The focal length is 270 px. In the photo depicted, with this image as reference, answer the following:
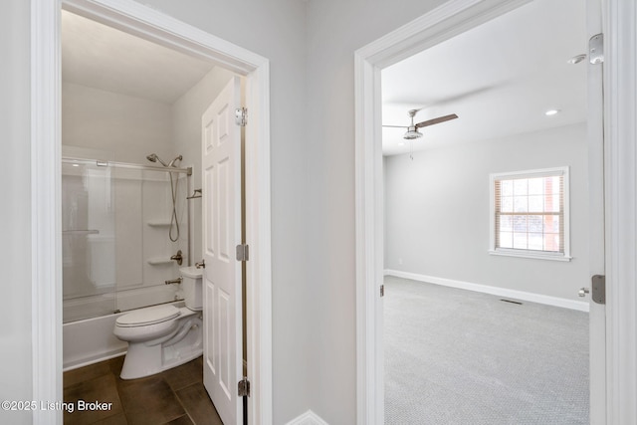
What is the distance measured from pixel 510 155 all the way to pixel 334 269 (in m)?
4.59

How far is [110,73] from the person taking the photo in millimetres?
2785

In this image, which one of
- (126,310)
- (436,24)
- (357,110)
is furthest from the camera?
(126,310)

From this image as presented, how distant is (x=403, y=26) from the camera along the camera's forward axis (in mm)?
1249

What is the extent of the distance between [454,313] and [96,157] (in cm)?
501

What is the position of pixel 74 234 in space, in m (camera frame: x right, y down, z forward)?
(-2.50, 0.22, 2.78)

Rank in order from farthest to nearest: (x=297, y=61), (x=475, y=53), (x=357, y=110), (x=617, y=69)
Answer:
(x=475, y=53) > (x=297, y=61) > (x=357, y=110) > (x=617, y=69)

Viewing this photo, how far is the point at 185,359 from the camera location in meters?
2.54

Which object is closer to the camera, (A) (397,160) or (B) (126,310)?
(B) (126,310)

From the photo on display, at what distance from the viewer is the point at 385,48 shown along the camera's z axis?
1.32m

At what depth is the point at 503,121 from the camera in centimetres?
395

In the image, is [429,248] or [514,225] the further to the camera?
[429,248]

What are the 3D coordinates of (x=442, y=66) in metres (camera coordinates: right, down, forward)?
(1.10, -1.30, 2.42)

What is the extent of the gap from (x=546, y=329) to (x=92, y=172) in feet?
18.1

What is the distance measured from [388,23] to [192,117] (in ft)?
8.16

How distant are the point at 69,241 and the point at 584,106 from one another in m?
6.06

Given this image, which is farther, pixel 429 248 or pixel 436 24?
pixel 429 248

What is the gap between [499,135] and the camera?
466cm

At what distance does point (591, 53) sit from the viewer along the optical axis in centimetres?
83

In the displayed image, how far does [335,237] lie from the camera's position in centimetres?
158

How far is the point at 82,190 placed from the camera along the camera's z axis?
112 inches

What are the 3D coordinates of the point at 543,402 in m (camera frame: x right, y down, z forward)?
(1.66, 1.40, 2.01)

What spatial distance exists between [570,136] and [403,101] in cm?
289
